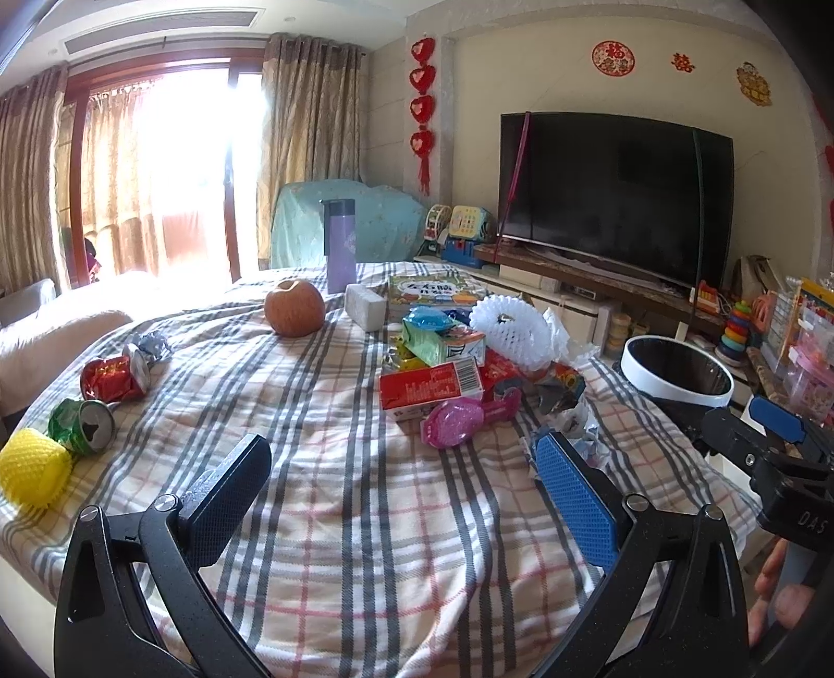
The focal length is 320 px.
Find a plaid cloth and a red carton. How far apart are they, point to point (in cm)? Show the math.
Plaid cloth: at (380, 554), depth ≈ 17.0 cm
Red carton: at (409, 394), depth ≈ 25.7 cm
Offset in the image plane ≈ 9.3 cm
Depth offset = 25.7 - 17.0 = 8.7 cm
Straight-line distance = √(offset in the image plane² + depth offset²) = √(9.3² + 8.7²) = 12.7 cm
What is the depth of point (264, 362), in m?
0.37
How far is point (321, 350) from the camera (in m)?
0.41
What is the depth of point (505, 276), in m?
1.49
